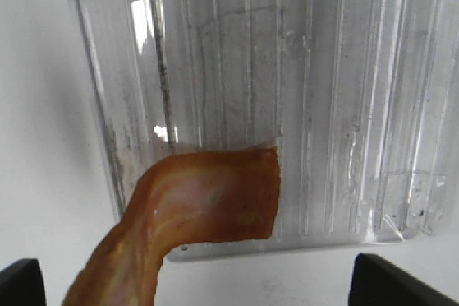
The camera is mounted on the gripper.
Prompt: how much do we shift the wrist sideways to center the fingers on the bent brown bacon strip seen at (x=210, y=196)
Response: Right by 0.6 cm.

Prompt: Along the tool's pointing axis, how far past the tip is the bent brown bacon strip?
Response: About 5.4 cm.

